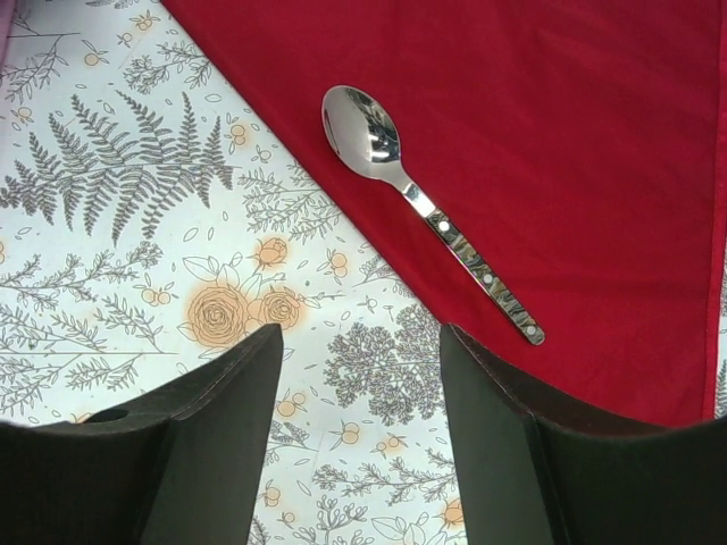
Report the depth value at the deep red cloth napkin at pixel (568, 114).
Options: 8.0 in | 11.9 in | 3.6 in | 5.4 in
11.9 in
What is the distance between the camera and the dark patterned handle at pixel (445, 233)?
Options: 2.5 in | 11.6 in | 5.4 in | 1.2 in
11.6 in
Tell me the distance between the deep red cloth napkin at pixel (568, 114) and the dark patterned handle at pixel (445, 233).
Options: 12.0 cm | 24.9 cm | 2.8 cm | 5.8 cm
12.0 cm
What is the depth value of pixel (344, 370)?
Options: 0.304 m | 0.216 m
0.304 m
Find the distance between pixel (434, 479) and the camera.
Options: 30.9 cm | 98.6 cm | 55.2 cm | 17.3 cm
30.9 cm
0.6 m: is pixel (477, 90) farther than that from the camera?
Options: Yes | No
No
